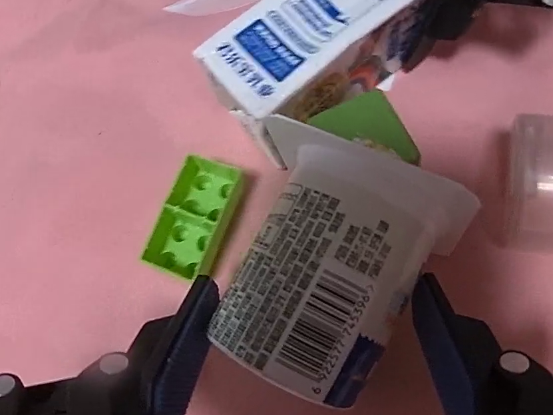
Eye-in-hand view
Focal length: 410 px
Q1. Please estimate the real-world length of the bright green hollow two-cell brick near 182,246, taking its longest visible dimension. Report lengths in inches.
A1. About 1.7 inches, I think.

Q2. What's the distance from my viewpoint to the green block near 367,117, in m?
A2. About 0.137 meters.

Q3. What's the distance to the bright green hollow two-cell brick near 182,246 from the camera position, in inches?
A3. About 5.2 inches from the camera.

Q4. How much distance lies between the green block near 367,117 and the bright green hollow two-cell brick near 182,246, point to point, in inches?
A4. Close to 3.0 inches.

